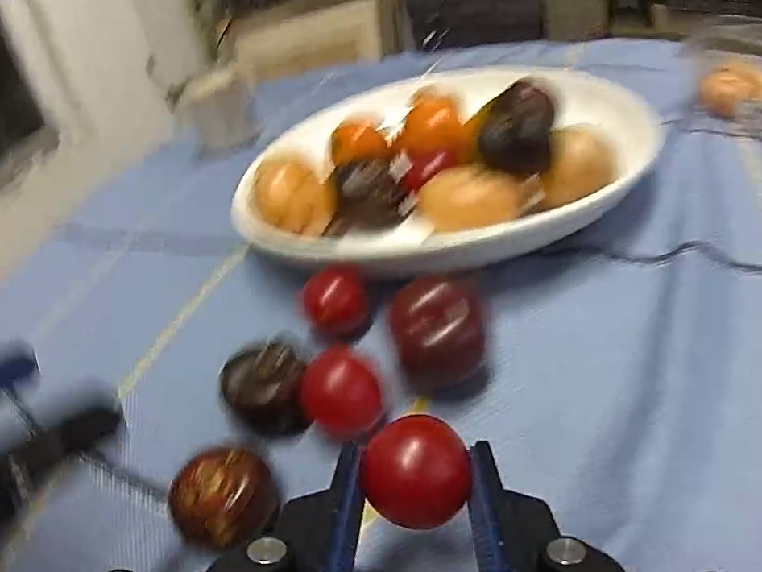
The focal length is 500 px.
Q1. Should a rope on the plate seen at [593, 101] be pulled rightwards to centre it in the frame?
A1. No.

Q2. If the items were listed from top to bottom as they appear in the image, would the red tomato-like fruit seen at [333, 297] come before the small red tomato seen at [414, 472]?
A2. Yes.

